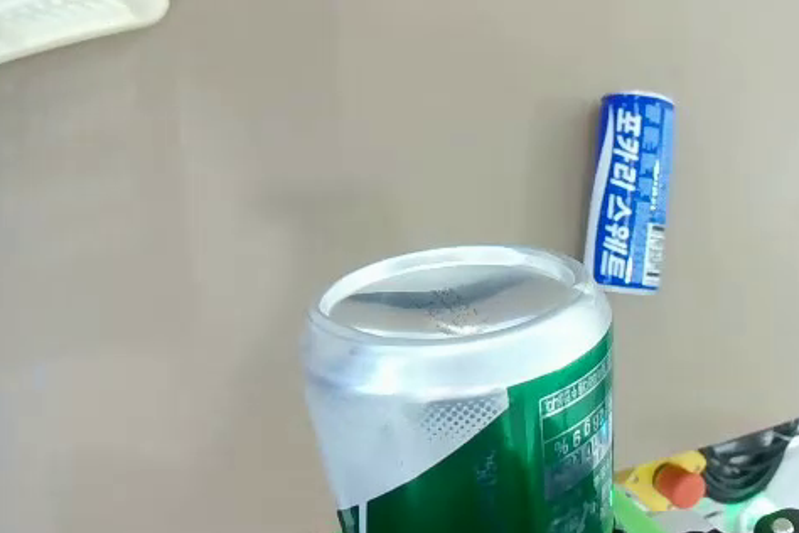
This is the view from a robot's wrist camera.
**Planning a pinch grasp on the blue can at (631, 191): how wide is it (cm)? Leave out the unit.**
5.1

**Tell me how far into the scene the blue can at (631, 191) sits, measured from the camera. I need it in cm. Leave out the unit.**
38.0

